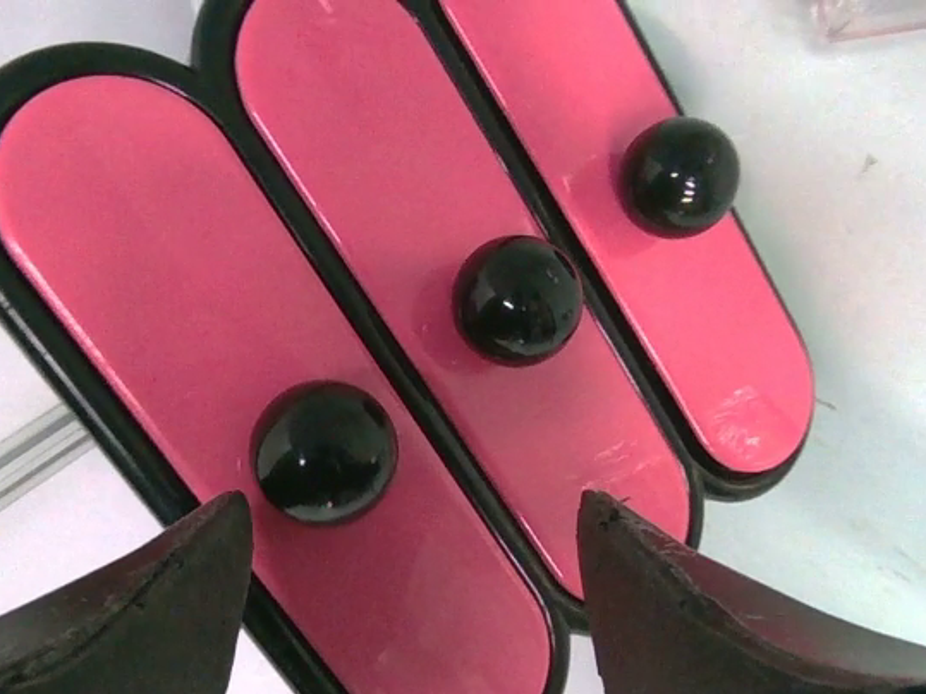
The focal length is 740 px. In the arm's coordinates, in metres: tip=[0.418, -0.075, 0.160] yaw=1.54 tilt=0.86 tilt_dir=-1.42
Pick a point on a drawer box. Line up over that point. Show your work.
Drawer box: at (136, 224)
Where the gripper would land: (817, 178)
Gap right in the picture: about -0.074 m
Gap up in the picture: about 0.030 m (measured in the arm's xy plane; from this camera angle, the point appears below the landing spot)
Picture right, in the arm's axes = (cos(yaw), sin(yaw)) = (cos(1.54), sin(1.54)) = (0.031, 1.000)
Picture up, in the arm's axes = (-sin(yaw), cos(yaw)) = (-1.000, 0.031)
Move = gap right * picture right + gap up * picture up = -0.074 * (0.031, 1.000) + 0.030 * (-1.000, 0.031) = (-0.032, -0.073) m
Target = tip + move = (0.418, -0.075) + (-0.032, -0.073) = (0.386, -0.148) m
Length of the move = sqrt((-0.032)^2 + (-0.073)^2) = 0.080 m
Lined up before the move (within 0.02 m)? 0.080 >= 0.02, so no
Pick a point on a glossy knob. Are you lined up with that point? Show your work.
Glossy knob: at (323, 450)
Where the gripper would land: (817, 178)
Gap right in the picture: about -0.018 m
Gap up in the picture: about 0.007 m (measured in the arm's xy plane; from this camera angle, the point appears below the landing spot)
Picture right, in the arm's axes = (cos(yaw), sin(yaw)) = (cos(1.54), sin(1.54)) = (0.031, 1.000)
Picture up, in the arm's axes = (-sin(yaw), cos(yaw)) = (-1.000, 0.031)
Move = gap right * picture right + gap up * picture up = -0.018 * (0.031, 1.000) + 0.007 * (-1.000, 0.031) = (-0.008, -0.018) m
Target = tip + move = (0.418, -0.075) + (-0.008, -0.018) = (0.410, -0.093) m
Length of the move = sqrt((-0.008)^2 + (-0.018)^2) = 0.01970 m
Lined up (within 0.02 m)? 0.01970 < 0.02, so yes
